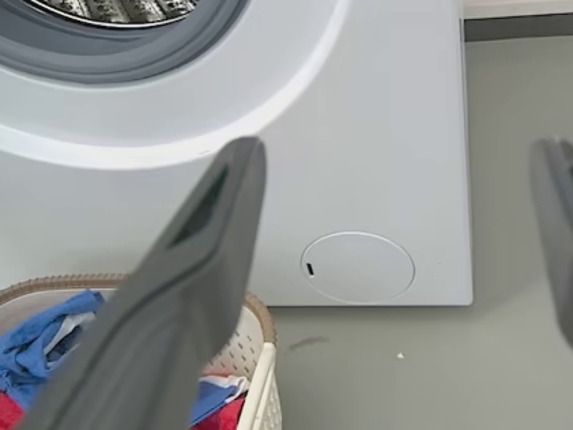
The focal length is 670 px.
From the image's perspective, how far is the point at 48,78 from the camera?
1.984ft

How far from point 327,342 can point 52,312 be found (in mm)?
278

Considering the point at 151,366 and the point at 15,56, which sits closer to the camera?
the point at 151,366

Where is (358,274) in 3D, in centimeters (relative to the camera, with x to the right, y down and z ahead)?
(7.2, 5.9, 68.6)

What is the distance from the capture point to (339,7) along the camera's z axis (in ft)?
1.59

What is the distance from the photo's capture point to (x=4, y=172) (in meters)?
0.67

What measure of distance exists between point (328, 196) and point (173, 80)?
169 millimetres

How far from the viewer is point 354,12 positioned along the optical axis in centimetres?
47.5

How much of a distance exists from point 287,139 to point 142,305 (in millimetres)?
497

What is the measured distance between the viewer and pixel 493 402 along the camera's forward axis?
647 millimetres

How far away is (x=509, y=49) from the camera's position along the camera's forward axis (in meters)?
1.08

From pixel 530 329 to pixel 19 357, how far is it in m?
0.47

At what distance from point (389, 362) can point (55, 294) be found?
328mm

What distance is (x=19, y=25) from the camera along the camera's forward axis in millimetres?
606

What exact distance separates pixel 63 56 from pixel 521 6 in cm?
76.0

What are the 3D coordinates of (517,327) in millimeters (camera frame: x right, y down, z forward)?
(240, 118, 696)

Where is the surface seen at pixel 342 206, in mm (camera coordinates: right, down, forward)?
(51, -8, 621)

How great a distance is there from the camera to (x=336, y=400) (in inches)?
27.18

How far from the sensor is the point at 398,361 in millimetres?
705
